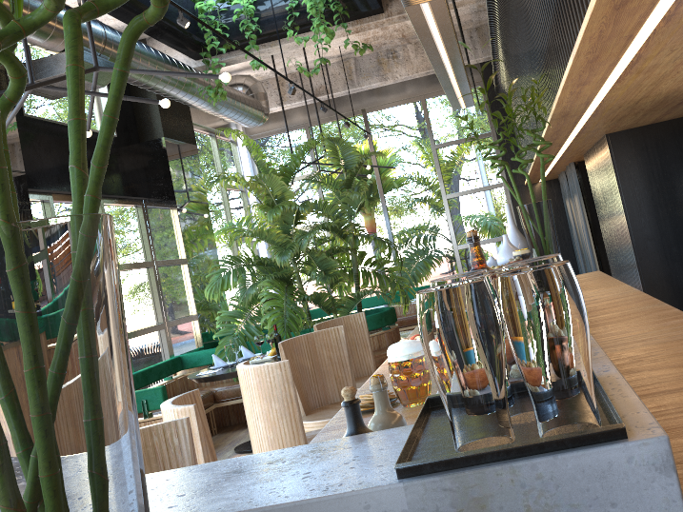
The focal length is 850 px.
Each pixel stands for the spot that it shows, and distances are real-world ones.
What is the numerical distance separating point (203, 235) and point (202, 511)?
30.4 ft

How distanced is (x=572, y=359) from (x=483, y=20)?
1153 cm

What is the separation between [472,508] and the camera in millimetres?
1002

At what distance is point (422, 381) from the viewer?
7.50 feet

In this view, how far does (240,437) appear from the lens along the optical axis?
8.59 metres

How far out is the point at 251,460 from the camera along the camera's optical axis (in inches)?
52.6

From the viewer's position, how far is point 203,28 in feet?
28.1

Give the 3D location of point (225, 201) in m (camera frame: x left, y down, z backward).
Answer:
(1.72, -0.82, -12.59)

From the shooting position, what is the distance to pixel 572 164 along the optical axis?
9434mm

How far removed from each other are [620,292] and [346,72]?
9.18m

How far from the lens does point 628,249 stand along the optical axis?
6.95 metres

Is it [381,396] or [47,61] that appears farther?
[47,61]

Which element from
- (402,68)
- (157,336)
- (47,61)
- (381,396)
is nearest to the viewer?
(381,396)

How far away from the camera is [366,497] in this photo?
3.36ft

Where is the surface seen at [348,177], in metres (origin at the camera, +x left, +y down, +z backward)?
(-0.08, -0.91, -9.80)

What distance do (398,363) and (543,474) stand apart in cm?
131

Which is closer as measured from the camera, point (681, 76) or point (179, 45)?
point (681, 76)

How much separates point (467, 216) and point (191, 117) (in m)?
4.51

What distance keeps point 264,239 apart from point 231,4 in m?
2.68

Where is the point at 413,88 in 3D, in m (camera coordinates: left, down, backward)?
(-1.14, -2.66, -13.17)

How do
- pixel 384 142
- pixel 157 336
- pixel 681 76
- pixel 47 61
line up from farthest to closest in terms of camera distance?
pixel 384 142, pixel 157 336, pixel 47 61, pixel 681 76

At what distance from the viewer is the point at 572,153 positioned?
8.08m

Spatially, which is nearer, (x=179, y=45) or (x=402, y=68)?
(x=179, y=45)
